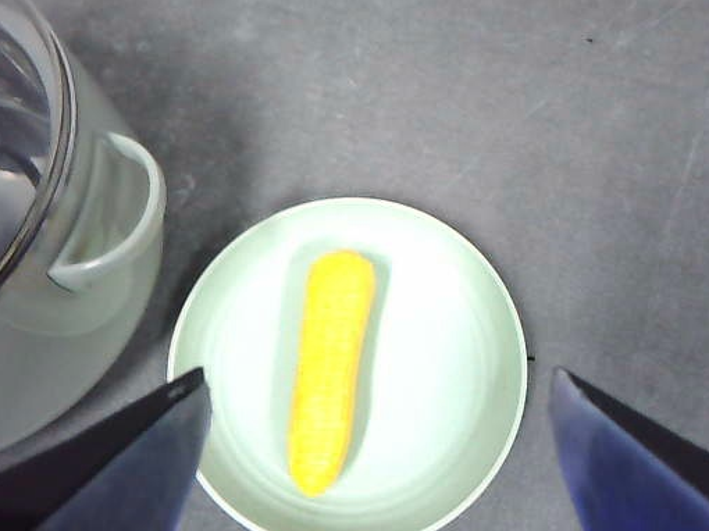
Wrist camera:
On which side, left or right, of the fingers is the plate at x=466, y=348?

right

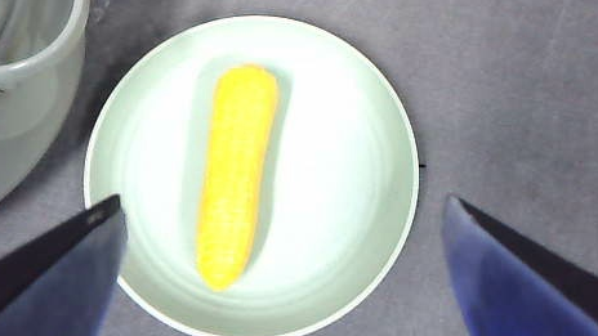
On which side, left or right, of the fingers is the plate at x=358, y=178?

right

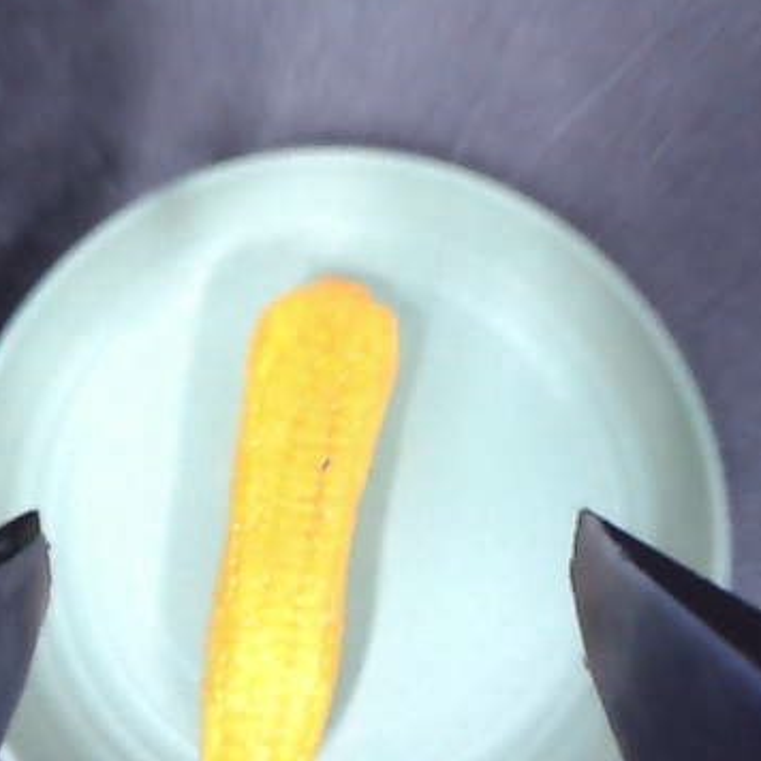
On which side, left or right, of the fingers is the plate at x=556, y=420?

right

